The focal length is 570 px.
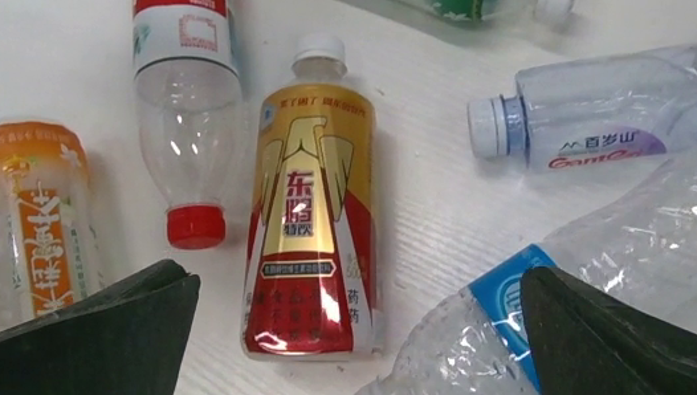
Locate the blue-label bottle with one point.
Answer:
[590,276]

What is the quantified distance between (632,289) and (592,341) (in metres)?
0.17

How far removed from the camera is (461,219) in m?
0.33

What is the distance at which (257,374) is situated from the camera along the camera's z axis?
32.8 centimetres

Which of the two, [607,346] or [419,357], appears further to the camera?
[419,357]

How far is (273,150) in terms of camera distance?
11.66 inches

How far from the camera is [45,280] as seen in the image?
31.0cm

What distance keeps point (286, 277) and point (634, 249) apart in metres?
0.16

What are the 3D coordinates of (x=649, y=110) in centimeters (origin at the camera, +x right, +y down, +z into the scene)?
(15.0, -4.3, 27.8)

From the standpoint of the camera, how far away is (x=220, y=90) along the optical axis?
1.100 ft

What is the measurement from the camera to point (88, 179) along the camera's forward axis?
14.38 inches

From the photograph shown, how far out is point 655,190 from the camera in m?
0.27

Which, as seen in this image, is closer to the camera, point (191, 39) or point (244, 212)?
point (191, 39)

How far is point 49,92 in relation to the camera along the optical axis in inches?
16.49

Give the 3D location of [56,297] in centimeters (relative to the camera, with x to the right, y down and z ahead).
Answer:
(-15.7, 5.4, 30.9)

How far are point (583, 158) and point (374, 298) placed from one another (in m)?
0.13

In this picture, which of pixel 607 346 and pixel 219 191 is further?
pixel 219 191

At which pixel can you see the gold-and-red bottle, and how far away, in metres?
(312, 223), 0.277 metres

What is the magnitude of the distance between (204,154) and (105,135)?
0.365 ft
